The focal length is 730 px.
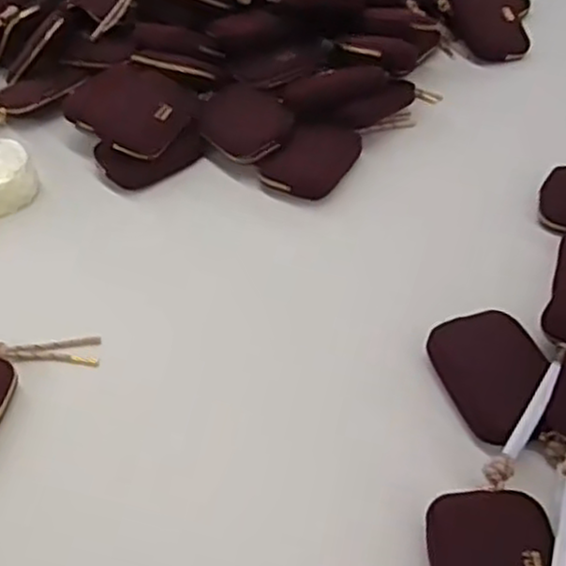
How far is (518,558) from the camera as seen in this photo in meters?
0.47

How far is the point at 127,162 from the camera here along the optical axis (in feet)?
2.63

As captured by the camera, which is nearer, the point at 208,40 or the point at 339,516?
the point at 339,516

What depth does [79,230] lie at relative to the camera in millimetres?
752

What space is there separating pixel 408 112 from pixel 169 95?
28.5 centimetres

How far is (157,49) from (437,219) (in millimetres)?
405

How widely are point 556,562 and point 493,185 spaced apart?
0.40 m

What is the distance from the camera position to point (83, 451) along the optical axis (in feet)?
1.95

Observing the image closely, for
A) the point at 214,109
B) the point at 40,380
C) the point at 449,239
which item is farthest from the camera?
the point at 214,109

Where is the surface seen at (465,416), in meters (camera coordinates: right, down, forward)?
(0.140, 0.103, 0.563)

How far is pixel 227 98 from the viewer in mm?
834

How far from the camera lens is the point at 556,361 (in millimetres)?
573

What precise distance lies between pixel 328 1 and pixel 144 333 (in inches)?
18.86

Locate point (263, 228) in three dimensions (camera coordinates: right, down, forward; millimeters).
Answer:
(-20, -57, 749)

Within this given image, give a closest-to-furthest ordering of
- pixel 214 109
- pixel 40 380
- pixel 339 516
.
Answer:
pixel 339 516, pixel 40 380, pixel 214 109

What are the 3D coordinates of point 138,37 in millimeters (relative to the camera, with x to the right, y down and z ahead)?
(-178, -302, 886)

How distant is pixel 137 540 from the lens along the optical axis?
57.5 centimetres

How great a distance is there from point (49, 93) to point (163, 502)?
0.54 meters

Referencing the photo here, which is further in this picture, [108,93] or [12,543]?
[108,93]

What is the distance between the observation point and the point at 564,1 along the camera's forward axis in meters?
1.16

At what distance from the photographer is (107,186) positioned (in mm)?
806

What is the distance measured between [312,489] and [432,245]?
26.1cm

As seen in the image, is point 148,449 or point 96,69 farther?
point 96,69
